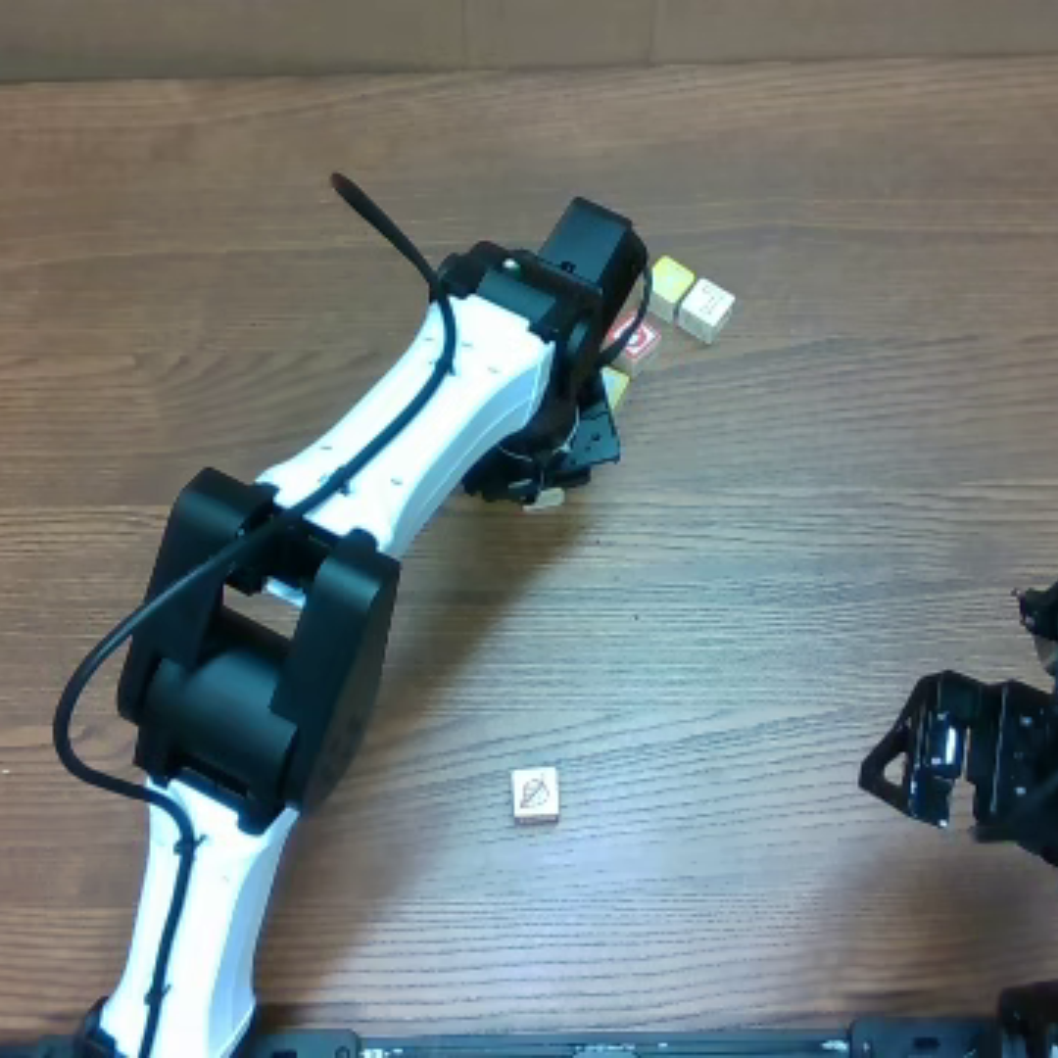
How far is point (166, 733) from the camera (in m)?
0.55
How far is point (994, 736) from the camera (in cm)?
58.3
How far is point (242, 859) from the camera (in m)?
0.58
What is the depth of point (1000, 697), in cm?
58.8
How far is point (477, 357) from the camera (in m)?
0.62
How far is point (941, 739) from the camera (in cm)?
59.4
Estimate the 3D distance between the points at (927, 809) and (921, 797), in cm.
0.6
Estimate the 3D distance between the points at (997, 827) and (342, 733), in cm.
27.9
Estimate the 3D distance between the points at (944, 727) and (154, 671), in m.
0.34
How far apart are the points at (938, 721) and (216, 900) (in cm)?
33.1
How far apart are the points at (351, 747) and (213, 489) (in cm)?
12.9
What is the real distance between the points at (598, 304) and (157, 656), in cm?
29.1
